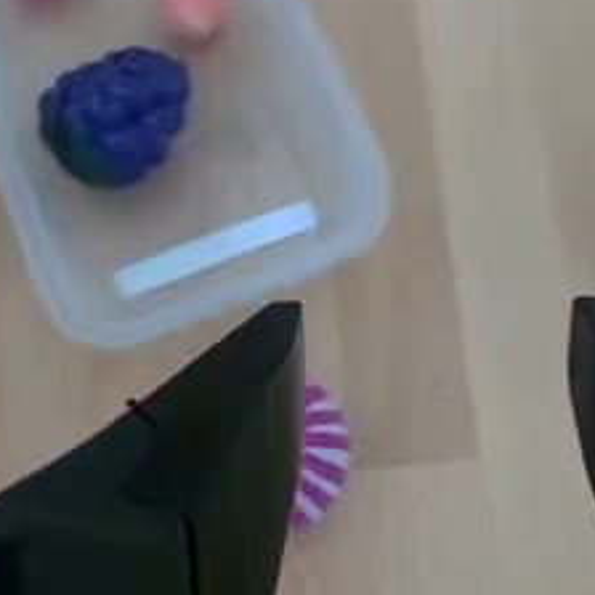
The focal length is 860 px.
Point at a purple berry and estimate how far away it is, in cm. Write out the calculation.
Position in the image: (115, 112)
Edge pixels: (63, 166), (173, 55)
Size in the image = √((173 − 63)² + (166 − 55)²) = 156 px
True size ≈ 5.9 cm
Distance = focal length × true size ÷ size in the image = 860 × 5.9 ÷ 156 = 32.5 cm
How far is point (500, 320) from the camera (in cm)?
33.4
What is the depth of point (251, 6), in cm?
35.7
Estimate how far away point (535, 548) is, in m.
0.30
